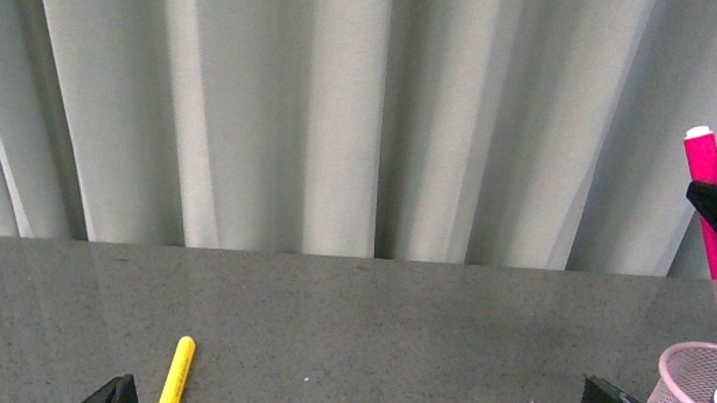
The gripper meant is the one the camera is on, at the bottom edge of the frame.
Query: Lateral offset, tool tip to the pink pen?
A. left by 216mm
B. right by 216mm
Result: B.
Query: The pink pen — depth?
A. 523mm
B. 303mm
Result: B.
